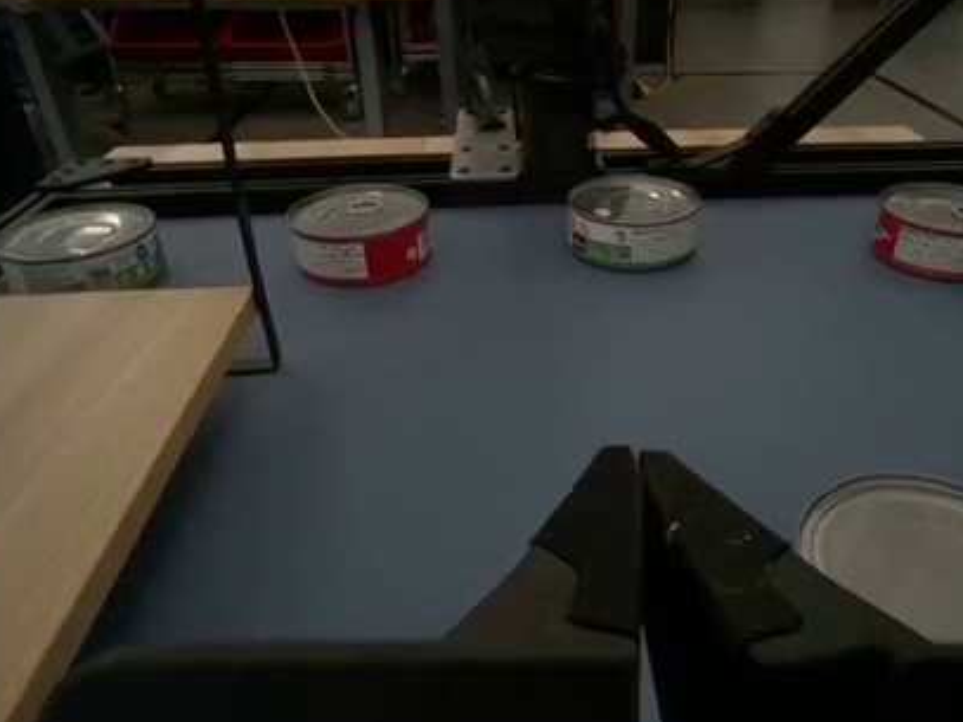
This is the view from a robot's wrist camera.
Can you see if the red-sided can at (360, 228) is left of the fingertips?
yep
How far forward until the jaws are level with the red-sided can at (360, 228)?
13.7 inches
